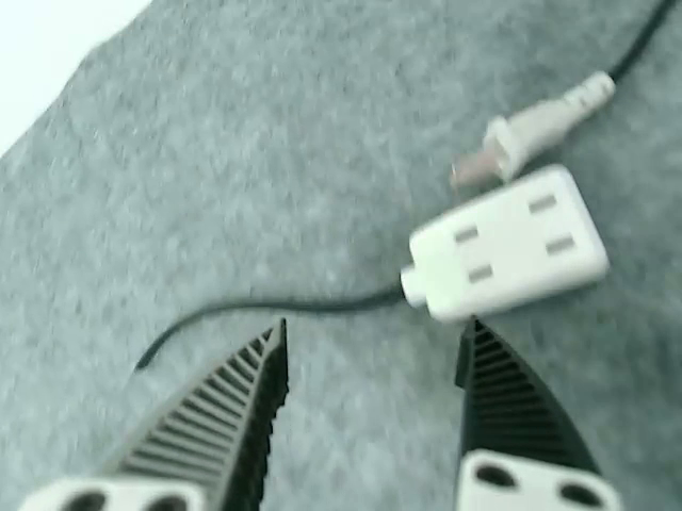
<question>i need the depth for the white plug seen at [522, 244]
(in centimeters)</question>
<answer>13.2 centimeters</answer>
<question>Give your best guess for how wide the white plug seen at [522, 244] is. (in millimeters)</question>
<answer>33 millimeters</answer>
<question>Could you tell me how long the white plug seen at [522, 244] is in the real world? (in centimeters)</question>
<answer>5.7 centimeters</answer>
